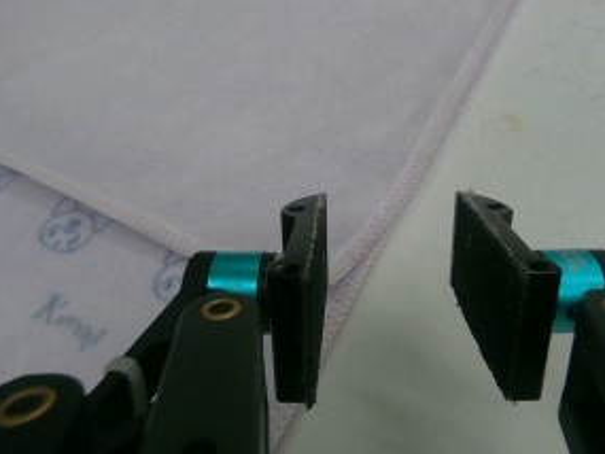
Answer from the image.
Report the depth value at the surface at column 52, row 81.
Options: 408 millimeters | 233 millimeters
233 millimeters
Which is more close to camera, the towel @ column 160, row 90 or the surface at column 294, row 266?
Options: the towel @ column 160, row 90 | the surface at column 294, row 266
the surface at column 294, row 266
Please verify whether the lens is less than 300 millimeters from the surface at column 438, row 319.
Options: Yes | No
Yes
